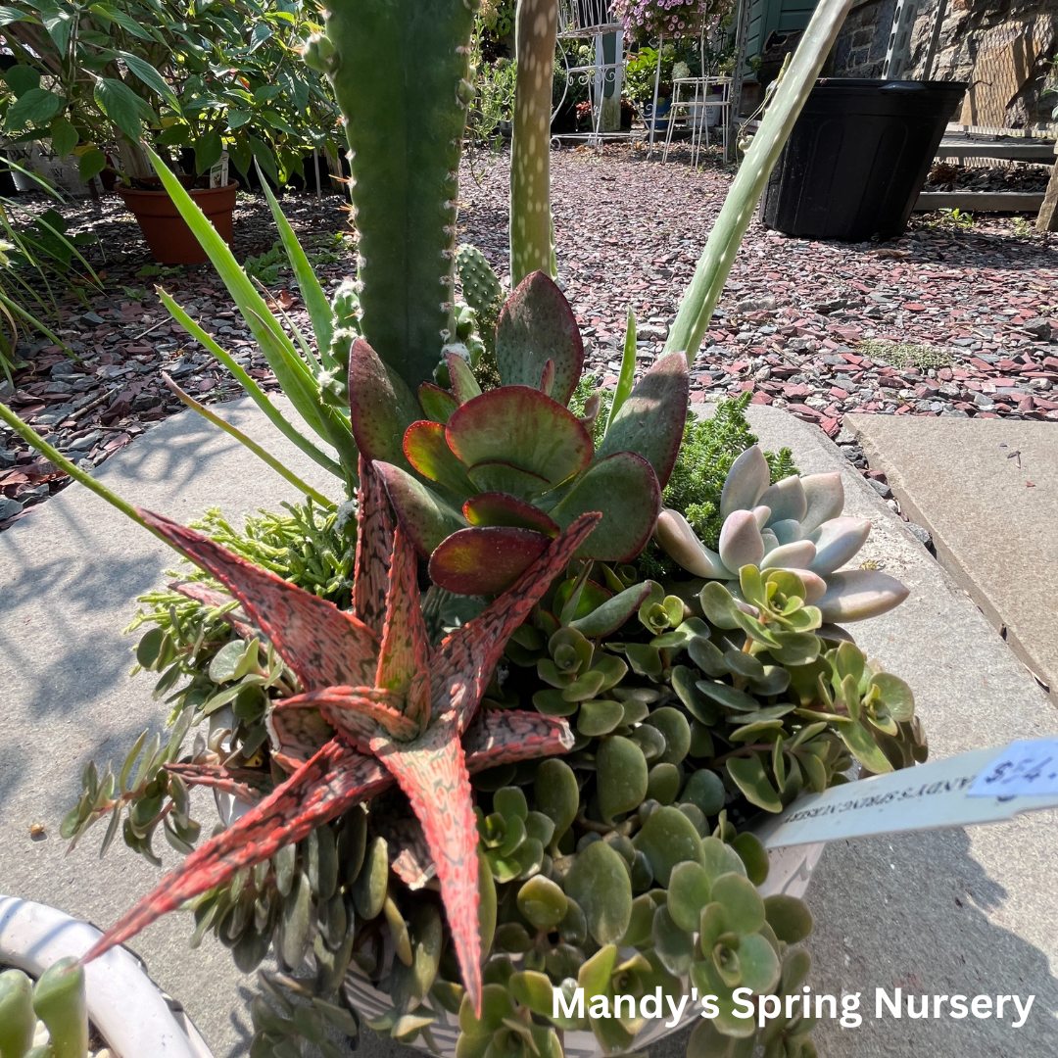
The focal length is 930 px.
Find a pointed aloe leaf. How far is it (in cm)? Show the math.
Position in the image: (262, 832)
Endpoints: (83, 959), (372, 758)
Apparent size = sqrt((372 - 83)**2 + (959 - 758)**2) = 352 px
Real size ~ 13.0 cm
Depth = focal length * real size / apparent size = 930 * 13.0 / 352 = 34.3 cm
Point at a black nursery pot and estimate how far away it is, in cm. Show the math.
Position in the image: (859, 158)
Endpoints: (777, 229), (956, 81)
Apparent size = sqrt((956 - 777)**2 + (229 - 81)**2) = 232 px
Real size ~ 48.6 cm
Depth = focal length * real size / apparent size = 930 * 48.6 / 232 = 194.8 cm
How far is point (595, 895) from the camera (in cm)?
36.0
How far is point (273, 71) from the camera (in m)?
1.811
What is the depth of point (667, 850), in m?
0.374
